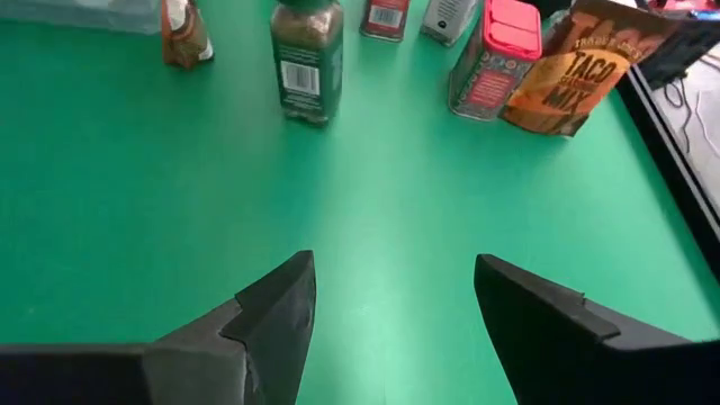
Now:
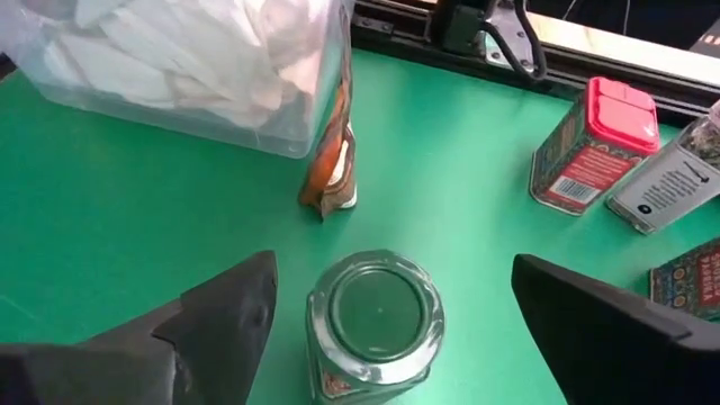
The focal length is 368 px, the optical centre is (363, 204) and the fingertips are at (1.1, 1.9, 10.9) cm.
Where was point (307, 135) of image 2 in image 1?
[151, 7]
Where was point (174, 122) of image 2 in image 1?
[26, 9]
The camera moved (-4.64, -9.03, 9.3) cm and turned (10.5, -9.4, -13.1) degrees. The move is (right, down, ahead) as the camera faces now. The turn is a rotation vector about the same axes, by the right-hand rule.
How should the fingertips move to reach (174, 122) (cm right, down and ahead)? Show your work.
Same point in image 1: (26, 9)
Lens distortion: small
Corrected for the turn = (26, 9) rotated by (-10.5, 9.4, 13.1) degrees = (178, 53)
Disparity in y = 53 - 122 = -69 px
Pixels from centre = 53 - 204 = -151 px
Depth = (focal length * move down - pixels from centre * move ahead) / disparity = (368 * (-9.03) - (-151) * 9.3) / (-69) = (-3323.04 - (-1404.3)) / (-69) = -1918.74 / (-69) = 27.8 cm
Right of the camera: about -14.4 cm
Down from the camera: about -6.3 cm
From the fingertips = (right, down, depth) - fingertips = (-14.4, -6.3, 27.8) - (1.1, 1.9, 10.9) = (-15.5, -8.2, 16.9) cm
If I closed now, would that point be between the fingertips? no
